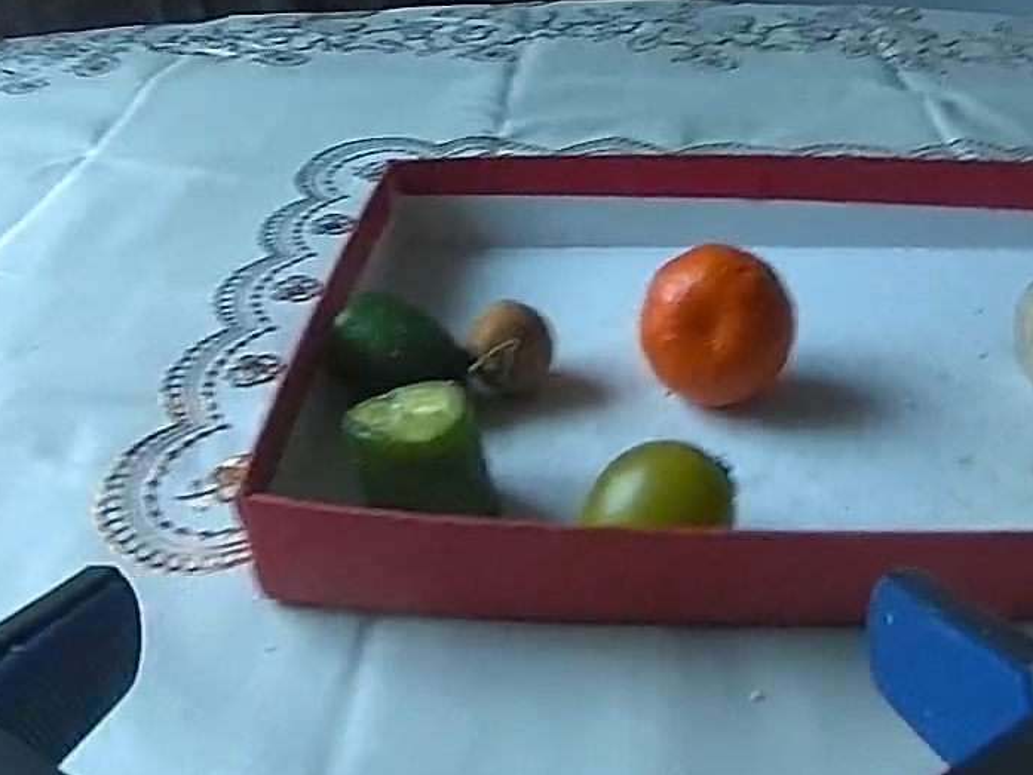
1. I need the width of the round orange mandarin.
Roughly 0.043 m.
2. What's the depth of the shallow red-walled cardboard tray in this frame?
Its depth is about 0.223 m.
